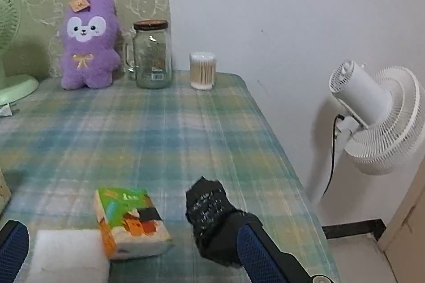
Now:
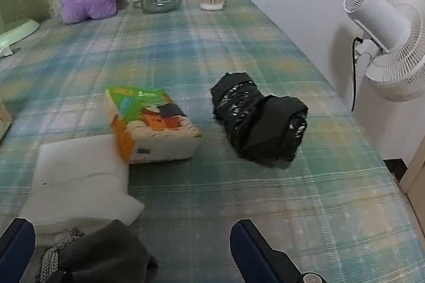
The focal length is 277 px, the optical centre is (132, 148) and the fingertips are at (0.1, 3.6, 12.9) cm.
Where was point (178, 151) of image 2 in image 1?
[152, 250]
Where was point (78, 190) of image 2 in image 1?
[69, 279]
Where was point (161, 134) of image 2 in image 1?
[139, 239]
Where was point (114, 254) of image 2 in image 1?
out of view
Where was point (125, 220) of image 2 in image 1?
out of view
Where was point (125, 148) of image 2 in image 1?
[108, 248]
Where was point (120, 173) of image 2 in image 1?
[103, 268]
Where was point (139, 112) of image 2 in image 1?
[122, 217]
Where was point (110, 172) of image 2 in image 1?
[95, 267]
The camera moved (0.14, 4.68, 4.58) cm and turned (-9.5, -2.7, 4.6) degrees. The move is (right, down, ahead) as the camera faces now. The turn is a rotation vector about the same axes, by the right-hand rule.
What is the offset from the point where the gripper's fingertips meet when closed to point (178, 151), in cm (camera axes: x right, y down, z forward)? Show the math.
Match in image 1: (152, 250)
Lens distortion: too large to triangulate
Depth ≈ 19.4 cm
Right of the camera = (x − centre x) × depth / focal length = (178 − 132) × 19.4 / 277 = 3.2 cm
Down from the camera = (y − centre y) × depth / focal length = (151 − 148) × 19.4 / 277 = 0.2 cm
From the fingertips = (right, down, depth) − fingertips = (3.2, 0.2, 19.4) − (0.1, 3.6, 12.9) = (3.1, -3.4, 6.5) cm
Between the fingers? no
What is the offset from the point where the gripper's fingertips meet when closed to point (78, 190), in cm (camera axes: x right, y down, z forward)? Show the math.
Match in image 1: (69, 279)
Lens distortion: too large to triangulate
Depth ≈ 16.5 cm
Right of the camera = (x − centre x) × depth / focal length = (78 − 132) × 16.5 / 277 = -3.2 cm
Down from the camera = (y − centre y) × depth / focal length = (190 − 148) × 16.5 / 277 = 2.5 cm
From the fingertips = (right, down, depth) − fingertips = (-3.2, 2.5, 16.5) − (0.1, 3.6, 12.9) = (-3.3, -1.1, 3.6) cm
Between the fingers? no
